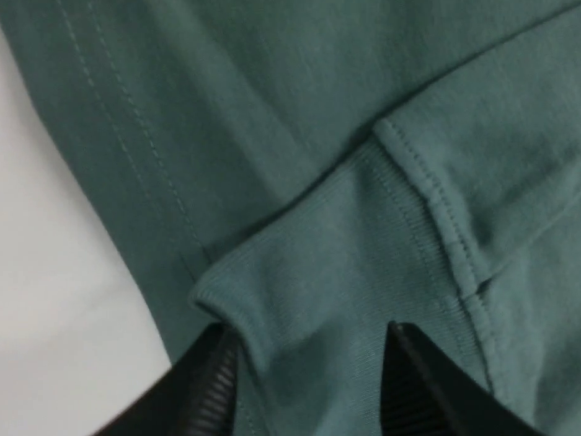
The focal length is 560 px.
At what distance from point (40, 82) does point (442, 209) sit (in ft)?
0.278

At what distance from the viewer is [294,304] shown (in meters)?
0.123

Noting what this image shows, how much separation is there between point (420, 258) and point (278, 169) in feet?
0.116

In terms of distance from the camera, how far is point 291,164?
0.375 ft

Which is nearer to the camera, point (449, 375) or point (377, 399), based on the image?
point (449, 375)

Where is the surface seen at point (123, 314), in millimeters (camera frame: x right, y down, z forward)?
(-40, 23, 133)

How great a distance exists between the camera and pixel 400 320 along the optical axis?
12.6 cm

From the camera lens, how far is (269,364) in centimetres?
12.7

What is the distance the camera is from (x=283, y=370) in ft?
0.423

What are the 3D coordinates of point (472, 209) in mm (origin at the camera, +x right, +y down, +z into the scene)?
(37, -2, 114)

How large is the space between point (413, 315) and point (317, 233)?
29 millimetres

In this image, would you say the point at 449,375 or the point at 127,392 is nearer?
the point at 449,375

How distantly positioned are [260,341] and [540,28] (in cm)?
8.5

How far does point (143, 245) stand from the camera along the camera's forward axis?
12.4cm

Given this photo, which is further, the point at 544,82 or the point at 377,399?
the point at 377,399

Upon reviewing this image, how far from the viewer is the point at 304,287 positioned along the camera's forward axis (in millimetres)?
122

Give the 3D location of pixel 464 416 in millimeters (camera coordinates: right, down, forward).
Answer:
(25, 28, 79)

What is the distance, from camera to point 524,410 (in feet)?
0.441

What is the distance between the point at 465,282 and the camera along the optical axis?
0.116 metres

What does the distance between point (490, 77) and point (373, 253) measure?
0.139ft

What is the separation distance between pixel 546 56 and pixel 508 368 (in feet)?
0.223
